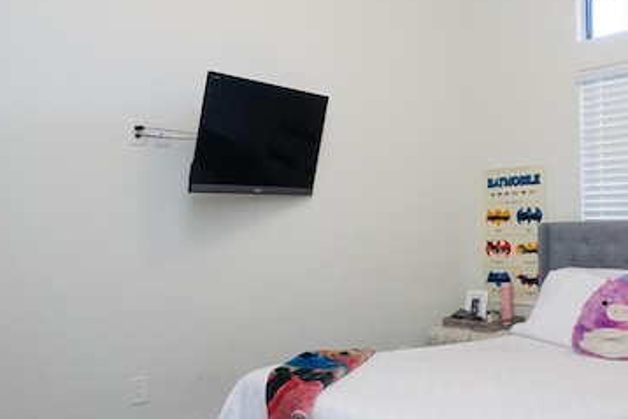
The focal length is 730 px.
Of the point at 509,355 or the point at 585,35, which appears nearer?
the point at 509,355

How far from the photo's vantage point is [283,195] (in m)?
4.13

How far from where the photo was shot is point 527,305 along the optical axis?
4.27m

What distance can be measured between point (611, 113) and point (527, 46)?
749 mm

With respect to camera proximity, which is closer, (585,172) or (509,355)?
(509,355)

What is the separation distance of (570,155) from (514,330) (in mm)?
1061

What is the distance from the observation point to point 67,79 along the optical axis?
11.9 feet

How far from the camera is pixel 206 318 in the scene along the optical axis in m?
3.95

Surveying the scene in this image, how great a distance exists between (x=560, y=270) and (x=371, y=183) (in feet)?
4.22

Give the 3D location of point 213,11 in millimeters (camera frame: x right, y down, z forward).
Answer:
(-541, -1073, 3959)

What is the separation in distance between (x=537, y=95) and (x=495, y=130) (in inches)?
16.4

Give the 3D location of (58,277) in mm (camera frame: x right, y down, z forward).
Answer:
(-1179, 311, 3616)

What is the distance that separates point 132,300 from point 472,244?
2.15 m

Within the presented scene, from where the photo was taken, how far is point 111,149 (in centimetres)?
372

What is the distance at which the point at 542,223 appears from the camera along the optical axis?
13.2 feet

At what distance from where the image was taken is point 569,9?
394cm

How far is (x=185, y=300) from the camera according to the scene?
3.90 metres

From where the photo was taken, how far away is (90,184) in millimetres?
3678

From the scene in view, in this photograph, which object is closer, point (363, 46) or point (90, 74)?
point (90, 74)

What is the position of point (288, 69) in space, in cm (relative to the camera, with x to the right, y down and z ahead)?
(-14, -80, 417)

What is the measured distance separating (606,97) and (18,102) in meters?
2.96
